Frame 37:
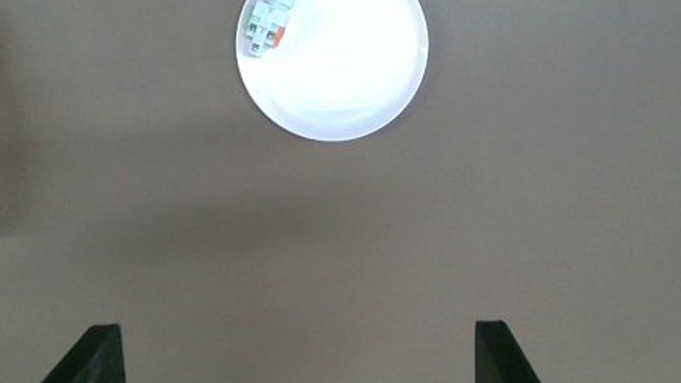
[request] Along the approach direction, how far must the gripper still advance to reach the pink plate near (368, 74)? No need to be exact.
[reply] ~431 mm
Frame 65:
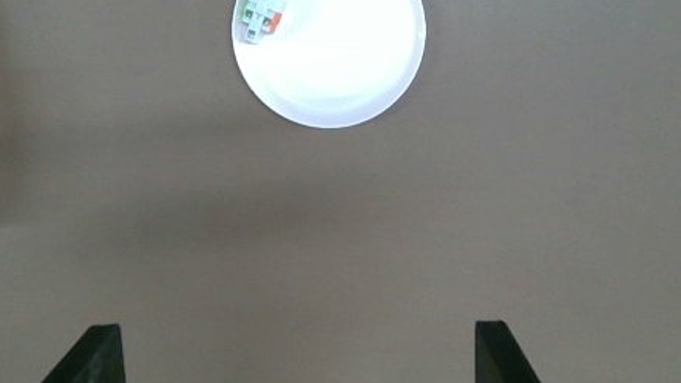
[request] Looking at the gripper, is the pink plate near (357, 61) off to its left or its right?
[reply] Right
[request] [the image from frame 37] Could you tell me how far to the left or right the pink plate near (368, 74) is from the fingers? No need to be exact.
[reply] 44 mm to the right
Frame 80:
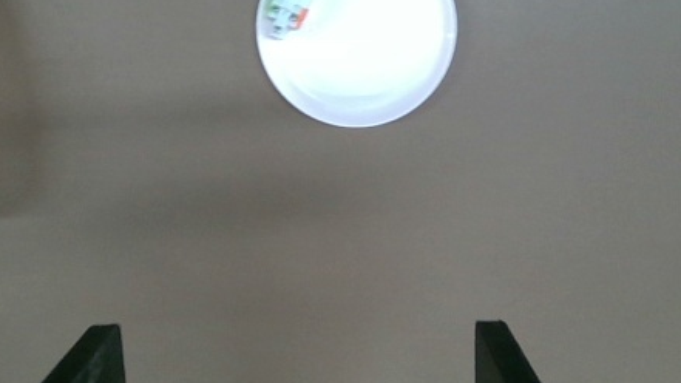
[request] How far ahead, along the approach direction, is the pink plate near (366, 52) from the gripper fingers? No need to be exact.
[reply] ~419 mm
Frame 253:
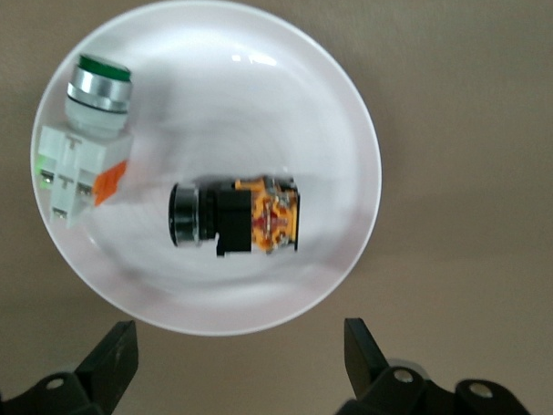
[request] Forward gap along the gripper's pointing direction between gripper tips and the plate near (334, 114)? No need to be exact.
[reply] ~30 mm
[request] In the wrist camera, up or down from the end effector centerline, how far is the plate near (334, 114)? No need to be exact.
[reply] 100 mm up
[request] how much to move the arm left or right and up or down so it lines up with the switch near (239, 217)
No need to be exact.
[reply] 1 mm to the left, then 47 mm up
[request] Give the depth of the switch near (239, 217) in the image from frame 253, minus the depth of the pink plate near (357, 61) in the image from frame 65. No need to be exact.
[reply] -403 mm
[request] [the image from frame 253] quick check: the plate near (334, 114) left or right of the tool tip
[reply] Right
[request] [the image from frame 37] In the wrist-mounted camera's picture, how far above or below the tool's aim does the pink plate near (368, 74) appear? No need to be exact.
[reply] 51 mm up
